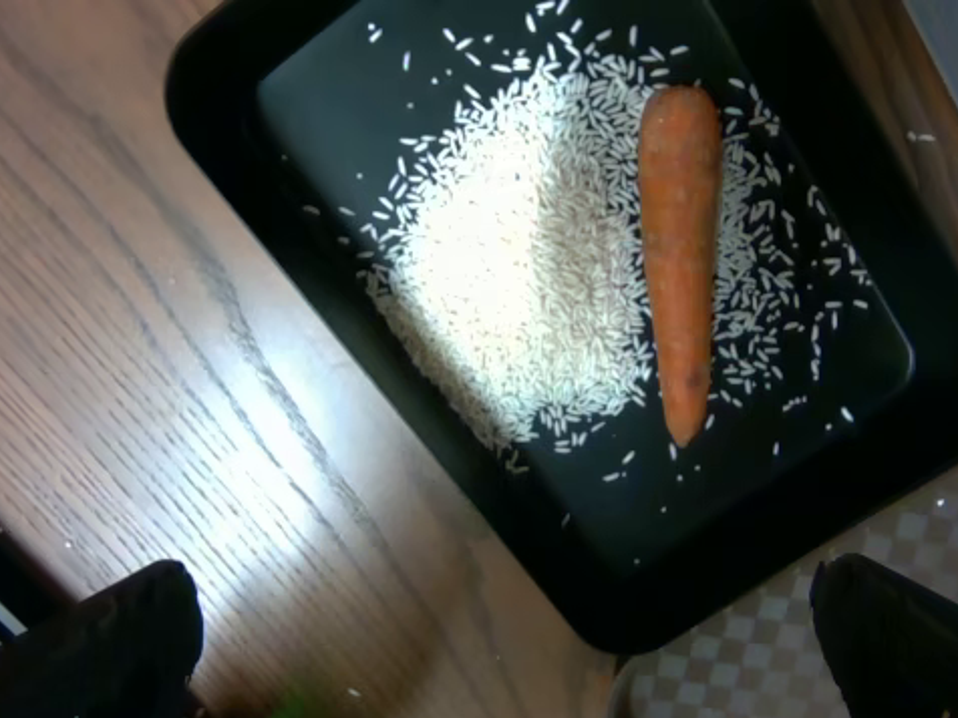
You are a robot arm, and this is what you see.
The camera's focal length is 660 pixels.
The estimate for the length of the orange carrot is 126 millimetres.
Width-wise, the orange carrot comes in at 24 millimetres.
From where the picture was taken, the orange carrot is about 216 millimetres away.
